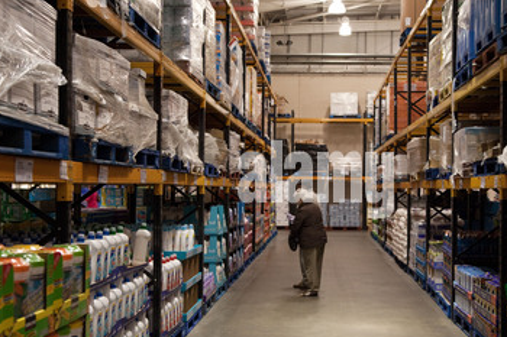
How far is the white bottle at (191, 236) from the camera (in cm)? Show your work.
Endpoints: (191, 224), (191, 248)
Actual span: about 27.2 cm
Apparent span = 248 - 224 = 24 px
Focal length: about 510 px
Distance from the camera = focal length * actual span / apparent span = 510 * 27.2 / 24 = 578.0 cm
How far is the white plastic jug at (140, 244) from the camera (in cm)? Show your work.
Endpoints: (144, 228), (138, 265)
Actual span: about 31.9 cm
Apparent span = sqrt((144 - 138)^2 + (265 - 228)^2) = 37 px
Distance from the camera = focal length * actual span / apparent span = 510 * 31.9 / 37 = 439.7 cm
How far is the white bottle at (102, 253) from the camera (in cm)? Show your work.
Endpoints: (99, 232), (102, 279)
Actual span: about 30.7 cm
Apparent span = sqrt((102 - 99)^2 + (279 - 232)^2) = 47 px
Distance from the camera = focal length * actual span / apparent span = 510 * 30.7 / 47 = 333.1 cm
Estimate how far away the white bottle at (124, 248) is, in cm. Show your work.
Endpoints: (121, 226), (127, 265)
Actual span: about 28.5 cm
Apparent span = sqrt((127 - 121)^2 + (265 - 226)^2) = 39 px
Distance from the camera = focal length * actual span / apparent span = 510 * 28.5 / 39 = 372.7 cm
